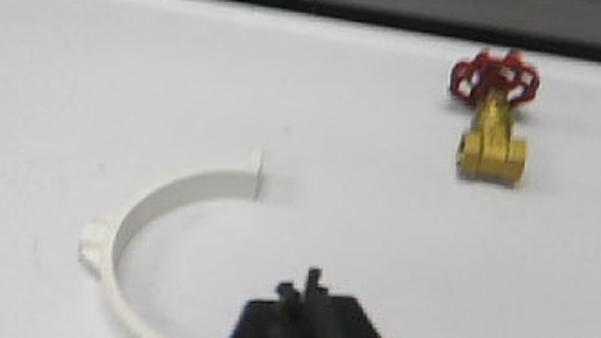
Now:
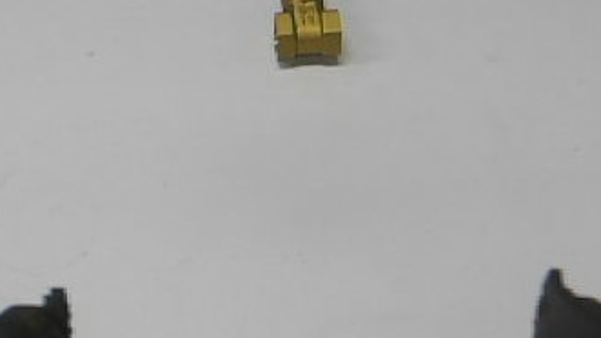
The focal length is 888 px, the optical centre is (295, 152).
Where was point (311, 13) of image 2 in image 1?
[499, 138]
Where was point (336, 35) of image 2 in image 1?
[519, 163]
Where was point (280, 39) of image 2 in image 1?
[465, 154]
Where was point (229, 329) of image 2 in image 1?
out of view
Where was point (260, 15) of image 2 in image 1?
[446, 130]
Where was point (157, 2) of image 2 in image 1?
[353, 101]
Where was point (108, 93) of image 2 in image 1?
[297, 169]
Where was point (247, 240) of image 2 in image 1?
[405, 330]
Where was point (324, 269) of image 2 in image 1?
out of view
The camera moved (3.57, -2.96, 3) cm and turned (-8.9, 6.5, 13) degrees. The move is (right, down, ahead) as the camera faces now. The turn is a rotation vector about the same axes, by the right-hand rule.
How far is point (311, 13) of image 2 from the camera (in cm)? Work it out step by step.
Match in image 1: (499, 138)
Lens distortion: small
Corrected for the turn = (499, 138) rotated by (8.9, -6.5, -13) degrees = (375, -33)
Disparity in x = 375 − 311 = 64 px
Pixels from centre = 375 − 295 = 80 px
Depth = (focal length × move right − pixels from centre × move ahead) ÷ disparity = (888 × 3.57 − 80 × 3) ÷ 64 = (3170.16 − 240) ÷ 64 = 2930.16 ÷ 64 = 45.8 cm
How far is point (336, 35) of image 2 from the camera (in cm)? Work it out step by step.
Match in image 1: (519, 163)
Lens distortion: small
Corrected for the turn = (519, 163) rotated by (8.9, -6.5, -13) degrees = (399, -13)
Disparity in x = 399 − 336 = 63 px
Pixels from centre = 399 − 295 = 104 px
Depth = (focal length × move right − pixels from centre × move ahead) ÷ disparity = (888 × 3.57 − 104 × 3) ÷ 63 = (3170.16 − 312) ÷ 63 = 2858.16 ÷ 63 = 45.4 cm
